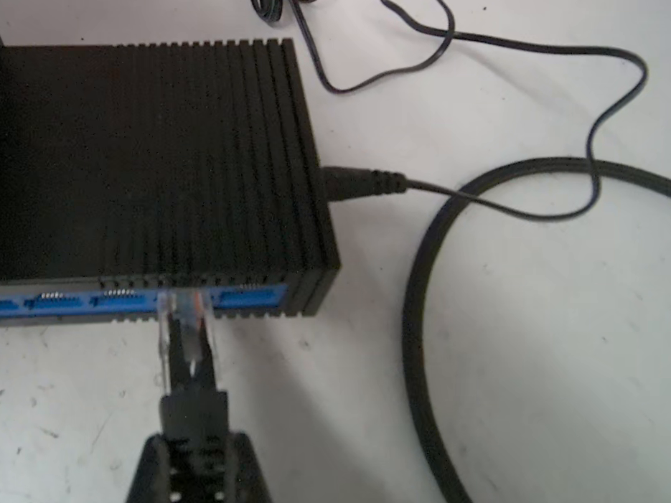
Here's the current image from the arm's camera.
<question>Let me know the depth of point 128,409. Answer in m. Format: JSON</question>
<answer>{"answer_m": 0.139}</answer>
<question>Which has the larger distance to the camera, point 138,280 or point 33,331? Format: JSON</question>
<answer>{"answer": "point 33,331"}</answer>
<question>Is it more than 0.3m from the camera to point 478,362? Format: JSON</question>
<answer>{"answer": false}</answer>
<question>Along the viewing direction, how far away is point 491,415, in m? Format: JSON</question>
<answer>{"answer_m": 0.185}</answer>
